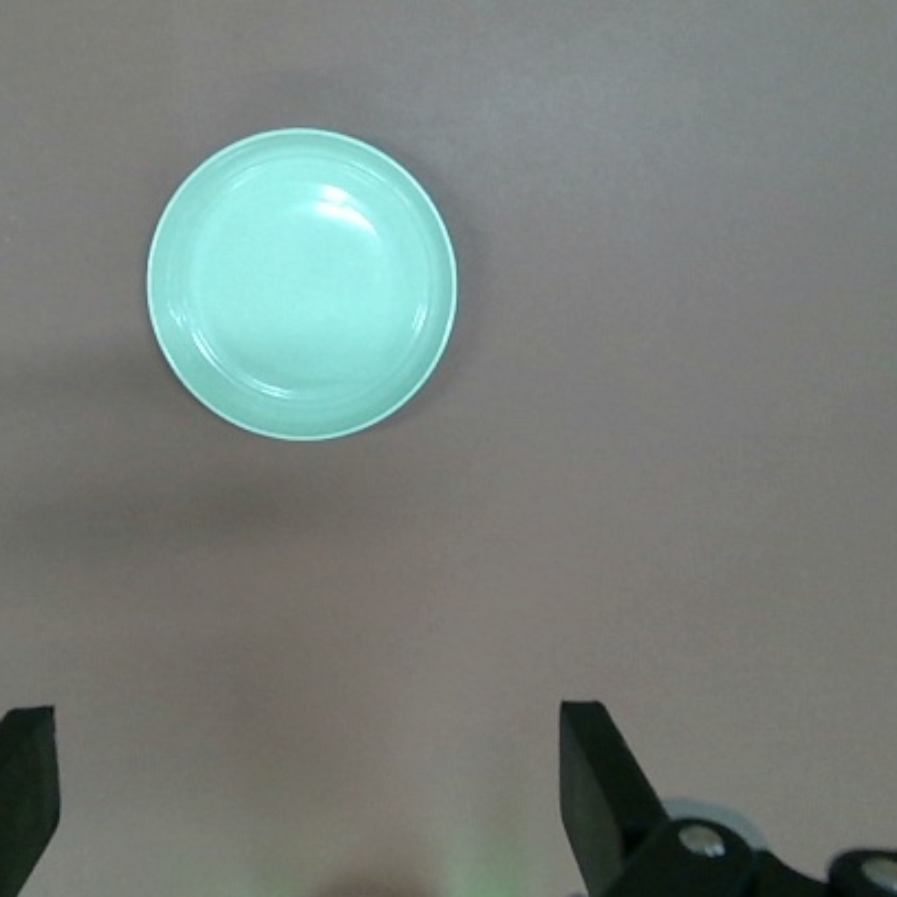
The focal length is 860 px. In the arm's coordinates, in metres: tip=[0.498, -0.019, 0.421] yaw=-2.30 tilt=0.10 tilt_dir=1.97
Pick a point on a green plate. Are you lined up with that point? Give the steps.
Green plate: pixel (303, 267)
Where the gripper would land: (368, 370)
Gap right in the picture ≈ -0.042 m
Gap up in the picture ≈ 0.068 m
Picture right, in the arm's axes = (cos(yaw), sin(yaw)) = (cos(-2.30), sin(-2.30)) = (-0.666, -0.746)
Picture up, in the arm's axes = (-sin(yaw), cos(yaw)) = (0.746, -0.666)
Move = gap right · picture right + gap up · picture up = -0.042 · (-0.666, -0.746) + 0.068 · (0.746, -0.666) = (0.079, -0.014) m
Target = tip + move = (0.498, -0.019) + (0.079, -0.014) = (0.577, -0.033) m
Length of the move = √(0.079² + (-0.014)²) = 0.080 m
Lined up (within 0.02 m)? 0.080 ≥ 0.02, so no
